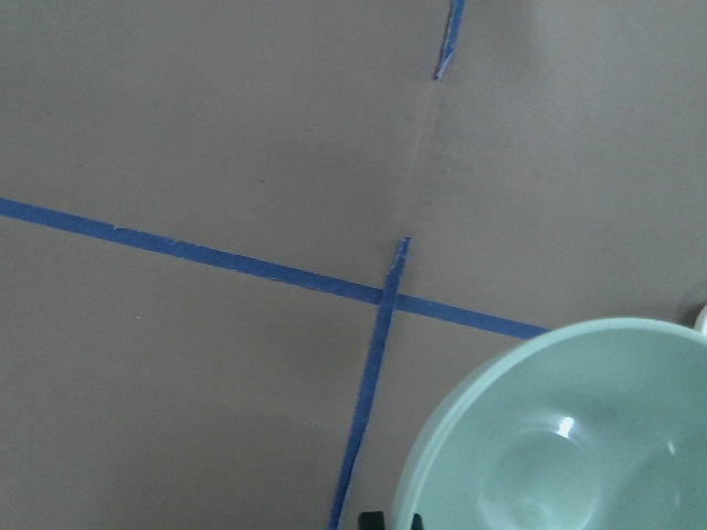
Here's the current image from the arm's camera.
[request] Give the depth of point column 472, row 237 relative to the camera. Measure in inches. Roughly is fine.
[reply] 13 inches
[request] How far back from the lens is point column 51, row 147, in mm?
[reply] 303 millimetres
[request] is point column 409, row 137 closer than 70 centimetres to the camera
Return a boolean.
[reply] true
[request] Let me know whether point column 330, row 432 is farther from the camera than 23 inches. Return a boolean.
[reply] false
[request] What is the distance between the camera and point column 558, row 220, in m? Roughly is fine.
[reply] 0.34 metres
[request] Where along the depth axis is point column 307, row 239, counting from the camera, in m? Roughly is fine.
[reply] 0.32 metres
